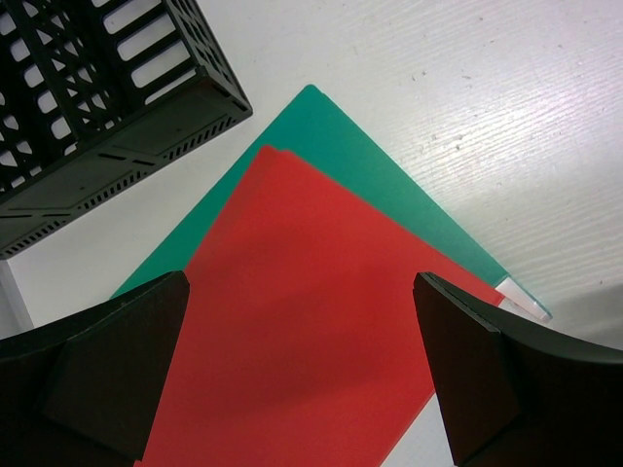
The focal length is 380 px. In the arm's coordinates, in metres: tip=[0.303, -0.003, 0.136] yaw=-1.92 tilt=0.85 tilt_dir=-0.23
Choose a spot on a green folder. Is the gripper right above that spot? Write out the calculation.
Green folder: at (312, 126)
Going straight down, the gripper lands at: (329, 253)
Offset right in the image ≈ -0.013 m
Offset up in the image ≈ 0.094 m
Image right, in the arm's axes = (cos(yaw), sin(yaw)) = (cos(-1.92), sin(-1.92)) = (-0.342, -0.940)
Image up, in the arm's axes = (-sin(yaw), cos(yaw)) = (0.940, -0.342)
Move = offset right × image right + offset up × image up = -0.013 × (-0.342, -0.940) + 0.094 × (0.940, -0.342) = (0.093, -0.020) m
New position = tip + move = (0.303, -0.003) + (0.093, -0.020) = (0.396, -0.023) m
Distance to move = √(0.093² + (-0.020)²) = 0.095 m
Lined up (within 0.02 m)? 0.095 ≥ 0.02, so no
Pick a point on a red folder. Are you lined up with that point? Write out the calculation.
Red folder: at (299, 367)
Going straight down, the gripper lands at: (329, 253)
Offset right in the image ≈ -0.022 m
Offset up in the image ≈ -0.083 m
Image right, in the arm's axes = (cos(yaw), sin(yaw)) = (cos(-1.92), sin(-1.92)) = (-0.342, -0.940)
Image up, in the arm's axes = (-sin(yaw), cos(yaw)) = (0.940, -0.342)
Move = offset right × image right + offset up × image up = -0.022 × (-0.342, -0.940) + (-0.083) × (0.940, -0.342) = (-0.070, 0.049) m
New position = tip + move = (0.303, -0.003) + (-0.070, 0.049) = (0.233, 0.046) m
Distance to move = √((-0.070)² + 0.049²) = 0.085 m
Lined up (within 0.02 m)? 0.085 ≥ 0.02, so no
